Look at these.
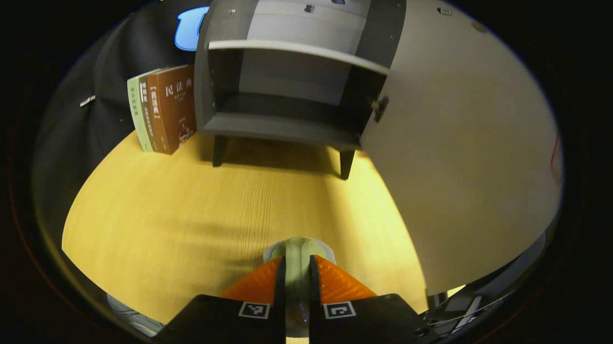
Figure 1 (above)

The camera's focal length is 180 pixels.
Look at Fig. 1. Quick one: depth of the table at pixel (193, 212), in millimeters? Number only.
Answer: 285
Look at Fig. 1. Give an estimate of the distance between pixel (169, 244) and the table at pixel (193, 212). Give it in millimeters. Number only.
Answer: 89
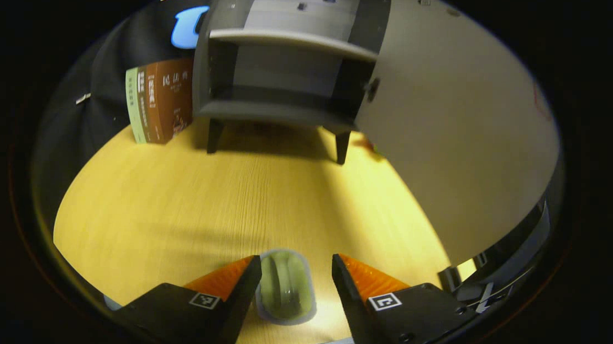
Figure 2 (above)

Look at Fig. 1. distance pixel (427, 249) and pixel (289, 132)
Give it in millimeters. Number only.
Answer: 334
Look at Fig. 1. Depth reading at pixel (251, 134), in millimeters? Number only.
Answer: 332
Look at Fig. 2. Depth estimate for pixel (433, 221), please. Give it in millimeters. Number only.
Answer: 169
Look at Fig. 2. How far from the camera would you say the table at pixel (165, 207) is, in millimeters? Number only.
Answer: 236
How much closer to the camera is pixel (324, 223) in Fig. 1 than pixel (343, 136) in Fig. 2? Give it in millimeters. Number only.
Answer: 86
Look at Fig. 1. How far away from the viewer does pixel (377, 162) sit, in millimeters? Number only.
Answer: 313
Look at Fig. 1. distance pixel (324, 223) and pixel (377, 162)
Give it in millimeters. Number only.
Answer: 173
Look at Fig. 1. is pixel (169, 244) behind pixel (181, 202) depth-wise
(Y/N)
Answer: N.
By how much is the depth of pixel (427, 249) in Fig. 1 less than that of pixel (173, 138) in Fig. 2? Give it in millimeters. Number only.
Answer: 229
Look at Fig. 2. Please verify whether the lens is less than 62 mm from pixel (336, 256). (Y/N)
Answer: N.
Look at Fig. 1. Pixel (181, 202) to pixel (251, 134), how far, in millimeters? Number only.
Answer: 219
